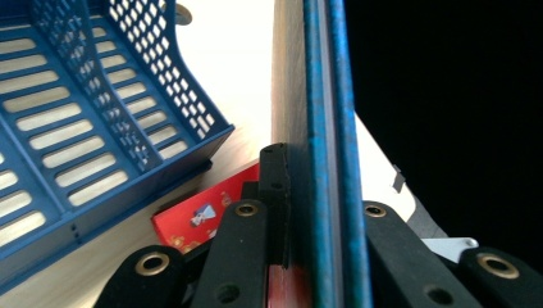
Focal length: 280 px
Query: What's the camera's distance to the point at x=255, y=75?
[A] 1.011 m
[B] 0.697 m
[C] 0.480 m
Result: C
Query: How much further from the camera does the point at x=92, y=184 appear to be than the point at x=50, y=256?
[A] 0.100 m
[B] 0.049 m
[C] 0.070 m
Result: B
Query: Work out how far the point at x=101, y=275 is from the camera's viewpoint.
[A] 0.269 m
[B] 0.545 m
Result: A
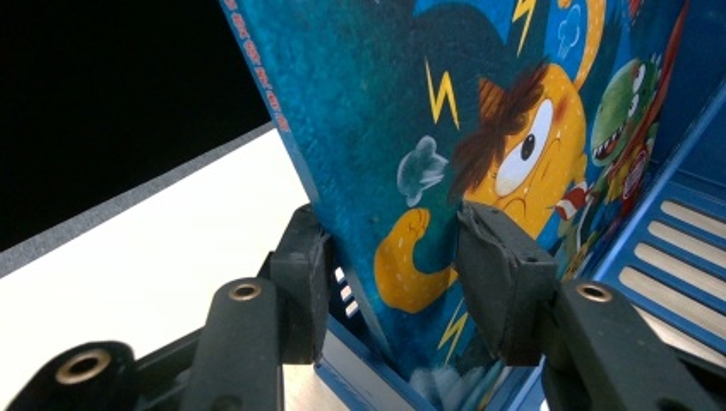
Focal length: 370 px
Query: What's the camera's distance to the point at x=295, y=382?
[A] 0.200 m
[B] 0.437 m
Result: A
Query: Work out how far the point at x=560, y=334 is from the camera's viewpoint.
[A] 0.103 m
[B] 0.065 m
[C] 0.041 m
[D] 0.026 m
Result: B
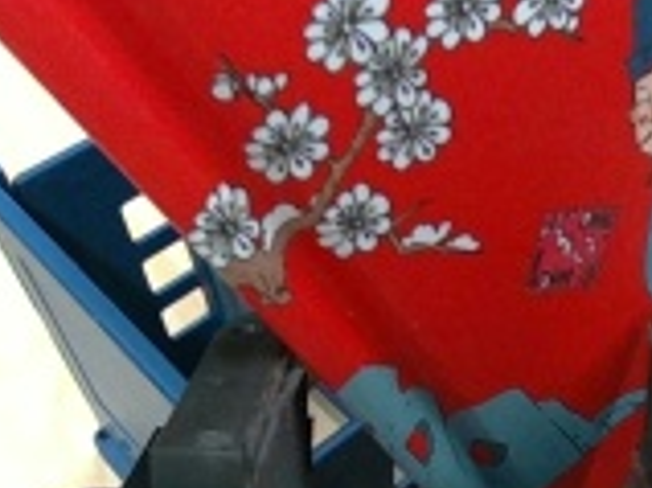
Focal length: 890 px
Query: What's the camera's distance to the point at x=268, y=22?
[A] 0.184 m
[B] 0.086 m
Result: B
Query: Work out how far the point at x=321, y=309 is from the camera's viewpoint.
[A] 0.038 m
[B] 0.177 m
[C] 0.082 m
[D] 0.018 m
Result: C
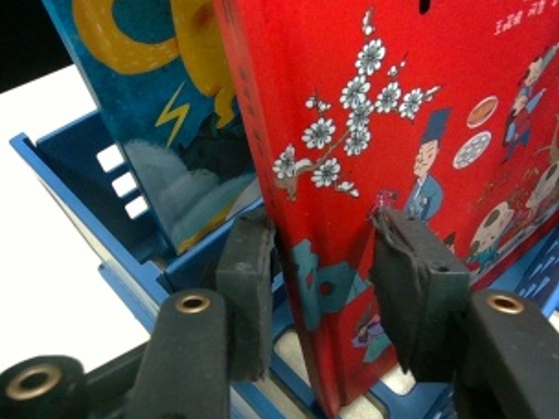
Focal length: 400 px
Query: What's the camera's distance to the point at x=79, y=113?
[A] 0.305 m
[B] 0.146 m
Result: A
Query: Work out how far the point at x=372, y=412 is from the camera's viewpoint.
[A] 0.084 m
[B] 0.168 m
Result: B
